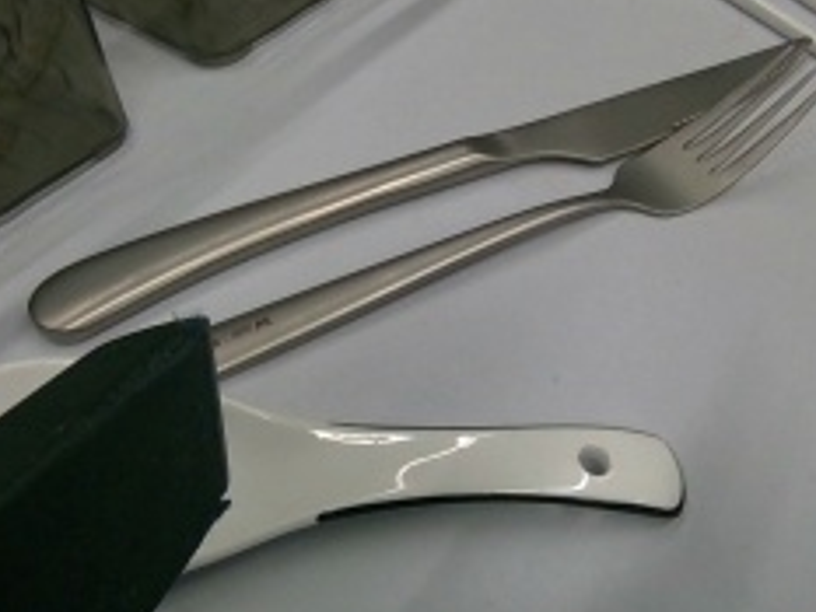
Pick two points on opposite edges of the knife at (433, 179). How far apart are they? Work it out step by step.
True size: about 20.5 cm
Edges: (34, 312), (752, 74)
Apparent size = sqrt((752 - 34)^2 + (312 - 74)^2) = 756 px
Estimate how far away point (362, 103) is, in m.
0.217
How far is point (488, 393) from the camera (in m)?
0.161
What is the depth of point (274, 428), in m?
0.148
